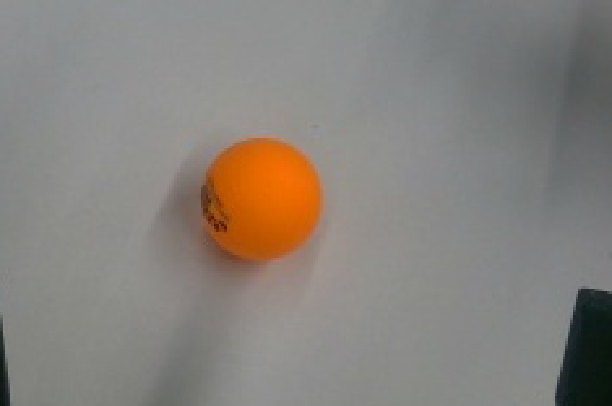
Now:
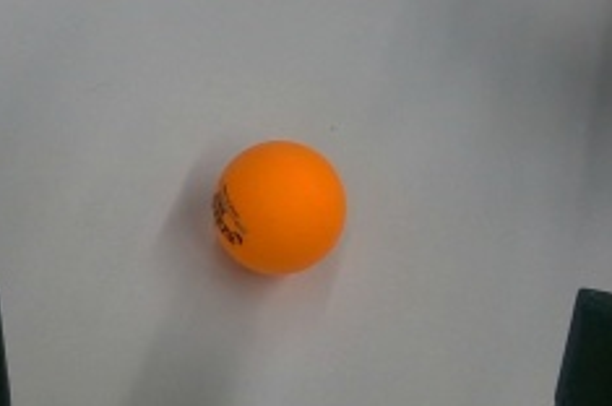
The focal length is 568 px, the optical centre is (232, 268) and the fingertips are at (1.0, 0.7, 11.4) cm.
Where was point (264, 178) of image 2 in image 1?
[247, 172]
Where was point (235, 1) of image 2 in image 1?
[224, 6]
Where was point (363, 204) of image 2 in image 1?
[343, 197]
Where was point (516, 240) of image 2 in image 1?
[488, 231]
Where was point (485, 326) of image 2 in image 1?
[459, 312]
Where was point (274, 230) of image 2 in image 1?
[256, 219]
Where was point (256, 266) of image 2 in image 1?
[240, 252]
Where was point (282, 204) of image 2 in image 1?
[264, 195]
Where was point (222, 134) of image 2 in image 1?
[209, 132]
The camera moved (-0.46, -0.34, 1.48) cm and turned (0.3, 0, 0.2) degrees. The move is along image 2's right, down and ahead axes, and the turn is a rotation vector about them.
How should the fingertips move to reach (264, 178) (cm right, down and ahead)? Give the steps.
Match in image 1: (247, 172)
Lens distortion: small
With the camera's turn undone = (247, 172) rotated by (-0.3, 0, -0.2) degrees = (247, 175)
Parallax in x = 247 − 264 = -17 px
Pixels from centre = 247 − 232 = 15 px
Depth = (focal length × move right − pixels from centre × move ahead) ÷ parallax = (568 × (-0.46) − 15 × 1.48) ÷ (-17) = (-261.28 − 22.2) ÷ (-17) = -283.48 ÷ (-17) = 16.7 cm
Right of the camera = (x − centre x) × depth ÷ focal length = (264 − 232) × 16.7 ÷ 568 = 0.9 cm
Down from the camera = (y − centre y) × depth ÷ focal length = (178 − 268) × 16.7 ÷ 568 = -2.6 cm
Offset = (right, down, depth) − fingertips = (0.9, -2.6, 16.7) − (1.0, 0.7, 11.4) = (-0.1, -3.3, 5.3) cm
Between the fingers? no
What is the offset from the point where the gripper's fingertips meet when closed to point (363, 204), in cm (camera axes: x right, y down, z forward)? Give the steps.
Match in image 1: (343, 197)
Lens distortion: small
With the camera's turn undone = (343, 197) rotated by (-0.3, 0, -0.2) degrees = (343, 200)
Parallax in x = 343 − 363 = -20 px
Pixels from centre = 343 − 232 = 111 px
Depth = (focal length × move right − pixels from centre × move ahead) ÷ parallax = (568 × (-0.46) − 111 × 1.48) ÷ (-20) = (-261.28 − 164.28) ÷ (-20) = -425.56 ÷ (-20) = 21.3 cm
Right of the camera = (x − centre x) × depth ÷ focal length = (363 − 232) × 21.3 ÷ 568 = 4.9 cm
Down from the camera = (y − centre y) × depth ÷ focal length = (204 − 268) × 21.3 ÷ 568 = -2.4 cm
Offset = (right, down, depth) − fingertips = (4.9, -2.4, 21.3) − (1.0, 0.7, 11.4) = (3.9, -3.1, 9.9) cm
Between the fingers? no
